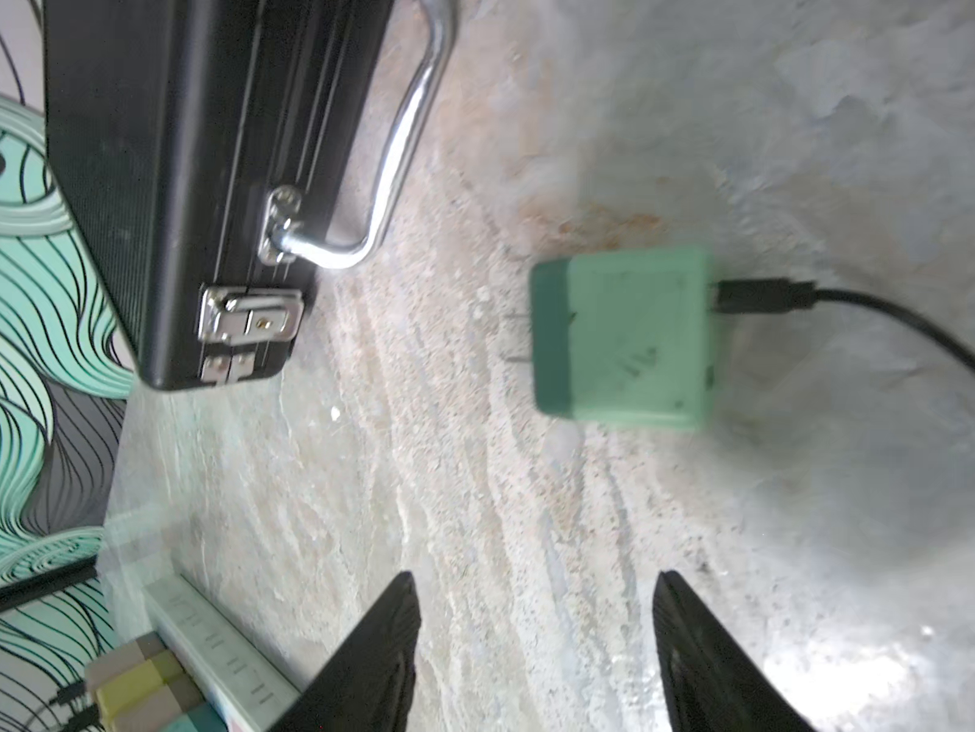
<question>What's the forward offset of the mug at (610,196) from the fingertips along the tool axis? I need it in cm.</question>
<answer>No mug visible.</answer>
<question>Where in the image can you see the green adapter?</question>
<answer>(624,342)</answer>
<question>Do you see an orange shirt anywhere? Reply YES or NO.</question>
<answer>NO.</answer>
